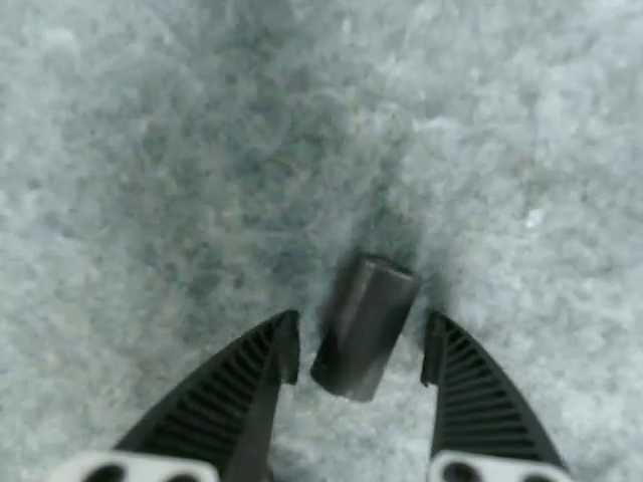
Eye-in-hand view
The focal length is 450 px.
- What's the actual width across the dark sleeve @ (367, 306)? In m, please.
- 0.021m.
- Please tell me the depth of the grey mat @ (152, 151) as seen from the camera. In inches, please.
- 5.1in.
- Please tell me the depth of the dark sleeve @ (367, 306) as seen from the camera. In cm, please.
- 11.5cm.
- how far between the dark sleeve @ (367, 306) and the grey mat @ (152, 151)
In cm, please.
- 7.5cm.
